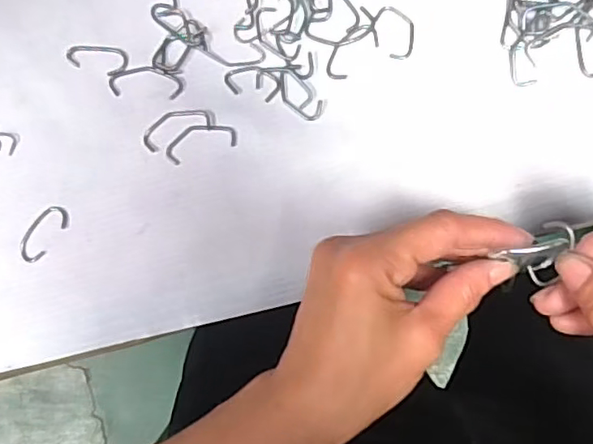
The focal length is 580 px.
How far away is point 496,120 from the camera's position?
0.32 meters

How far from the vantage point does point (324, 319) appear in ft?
0.79

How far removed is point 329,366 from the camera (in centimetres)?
23.5

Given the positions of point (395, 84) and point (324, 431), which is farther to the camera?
point (395, 84)

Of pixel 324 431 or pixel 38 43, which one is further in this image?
pixel 38 43

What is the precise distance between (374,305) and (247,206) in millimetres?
107

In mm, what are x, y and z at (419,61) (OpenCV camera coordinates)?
(68, -88, 319)

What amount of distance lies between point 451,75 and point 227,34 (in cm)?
12.7

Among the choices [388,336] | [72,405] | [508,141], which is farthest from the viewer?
[72,405]

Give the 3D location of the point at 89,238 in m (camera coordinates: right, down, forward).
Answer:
(-0.117, 0.009, 0.321)

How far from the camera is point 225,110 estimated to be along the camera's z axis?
0.32 m

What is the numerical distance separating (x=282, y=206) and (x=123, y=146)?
0.10 meters

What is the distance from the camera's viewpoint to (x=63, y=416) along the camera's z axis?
112.0 cm

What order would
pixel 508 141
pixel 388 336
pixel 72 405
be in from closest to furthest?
pixel 388 336 < pixel 508 141 < pixel 72 405

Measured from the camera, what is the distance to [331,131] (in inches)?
12.46

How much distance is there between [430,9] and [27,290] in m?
0.28

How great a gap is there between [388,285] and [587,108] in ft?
0.55

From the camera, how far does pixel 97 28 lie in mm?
327

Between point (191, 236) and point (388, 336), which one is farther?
point (191, 236)

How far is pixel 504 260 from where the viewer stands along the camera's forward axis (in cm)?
26.3

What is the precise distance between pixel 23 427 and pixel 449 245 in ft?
3.67

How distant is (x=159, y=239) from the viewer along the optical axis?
31.7 centimetres

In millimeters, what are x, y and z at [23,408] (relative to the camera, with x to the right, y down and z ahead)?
(-529, 362, 1097)
